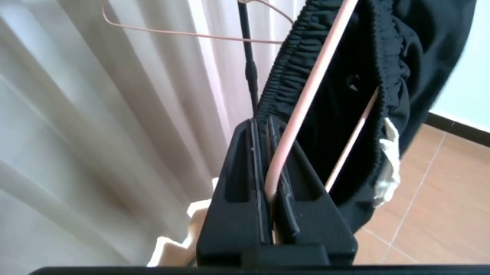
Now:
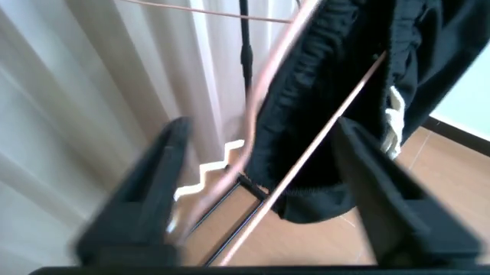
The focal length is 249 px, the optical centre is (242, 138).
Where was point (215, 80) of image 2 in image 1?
[223, 96]
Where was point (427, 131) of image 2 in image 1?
[442, 132]
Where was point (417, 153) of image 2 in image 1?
[433, 155]
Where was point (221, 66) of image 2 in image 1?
[228, 82]
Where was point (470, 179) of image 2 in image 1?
out of view
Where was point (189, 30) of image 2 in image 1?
[195, 52]
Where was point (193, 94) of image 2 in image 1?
[202, 111]
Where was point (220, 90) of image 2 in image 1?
[228, 105]
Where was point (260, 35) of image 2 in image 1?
[264, 48]
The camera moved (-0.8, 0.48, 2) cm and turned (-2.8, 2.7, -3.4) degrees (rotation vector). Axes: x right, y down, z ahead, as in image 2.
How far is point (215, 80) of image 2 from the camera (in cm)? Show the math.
Same point in image 1: (223, 96)
Lens distortion: small
With the camera's turn undone = (223, 96) rotated by (2.8, -2.7, 3.4) degrees = (214, 82)
Parallax in y = 82 - 80 = 2 px, too small to triangulate
Depth by eye: about 101.7 cm
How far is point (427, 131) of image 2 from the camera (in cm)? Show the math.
Same point in image 1: (442, 132)
Lens distortion: small
With the camera's turn undone = (442, 132) rotated by (2.8, -2.7, 3.4) degrees = (424, 131)
Parallax in x = 424 - 427 = -3 px, too small to triangulate
Depth by eye: about 156.7 cm
